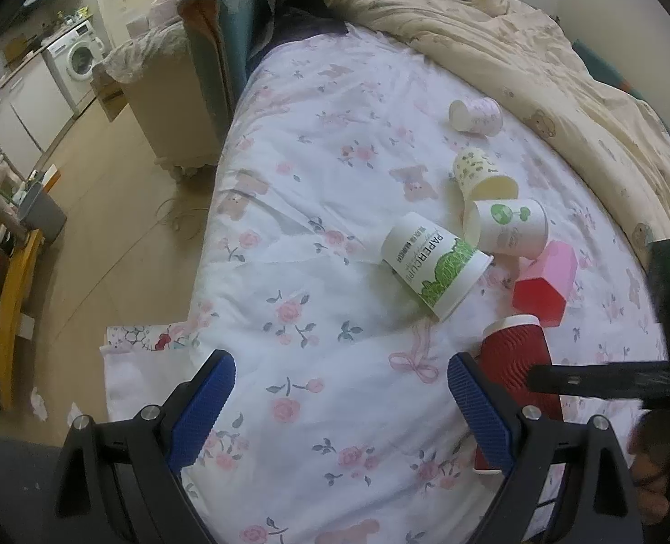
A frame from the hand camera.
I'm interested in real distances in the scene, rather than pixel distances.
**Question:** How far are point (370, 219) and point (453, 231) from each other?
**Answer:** approximately 92 mm

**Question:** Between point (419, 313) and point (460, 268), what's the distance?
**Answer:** approximately 66 mm

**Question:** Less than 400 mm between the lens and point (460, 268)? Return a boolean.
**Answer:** true

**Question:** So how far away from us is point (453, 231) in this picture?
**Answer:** approximately 282 mm

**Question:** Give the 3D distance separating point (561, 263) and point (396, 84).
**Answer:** approximately 387 mm

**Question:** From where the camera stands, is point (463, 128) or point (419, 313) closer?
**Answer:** point (419, 313)

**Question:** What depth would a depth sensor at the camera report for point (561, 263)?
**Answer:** approximately 220 mm

